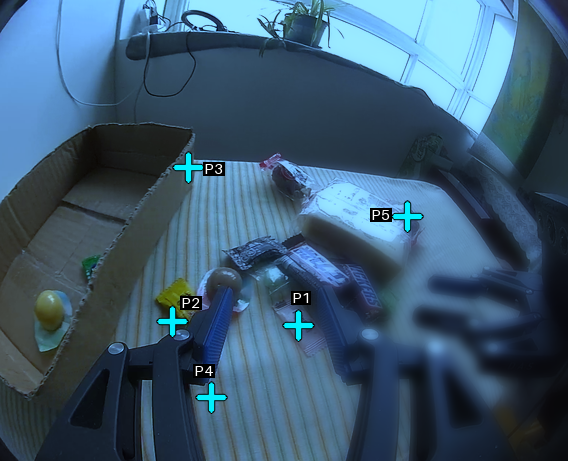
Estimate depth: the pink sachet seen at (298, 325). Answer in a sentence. The distance from the camera to the pink sachet seen at (298, 325) is 160 millimeters.
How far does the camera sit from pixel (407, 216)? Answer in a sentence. The scene depth at pixel (407, 216) is 229 millimeters.
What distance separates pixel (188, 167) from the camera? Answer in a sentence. From where the picture was taken, pixel (188, 167) is about 201 millimeters away.
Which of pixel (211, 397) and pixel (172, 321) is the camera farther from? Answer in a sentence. Seen from the camera, of pixel (211, 397) and pixel (172, 321) the further one is pixel (172, 321).
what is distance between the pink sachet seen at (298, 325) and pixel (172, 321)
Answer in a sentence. Measured point to point, the pink sachet seen at (298, 325) and pixel (172, 321) are 92 millimeters apart.
